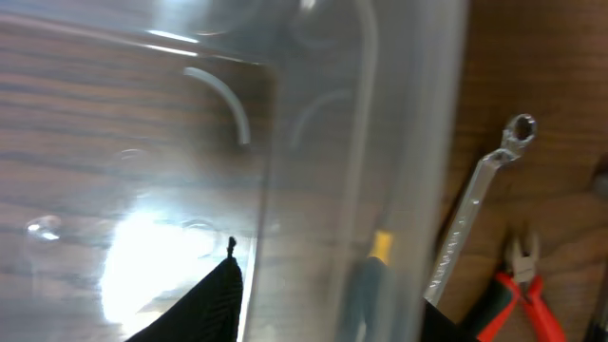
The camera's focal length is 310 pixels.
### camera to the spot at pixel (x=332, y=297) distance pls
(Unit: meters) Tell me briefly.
0.158 meters, roughly.

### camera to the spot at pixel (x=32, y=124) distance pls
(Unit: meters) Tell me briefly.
0.119 meters, roughly.

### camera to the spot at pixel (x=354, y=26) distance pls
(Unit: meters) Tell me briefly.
0.137 meters, roughly.

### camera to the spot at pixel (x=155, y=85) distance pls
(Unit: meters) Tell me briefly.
0.125 meters, roughly.

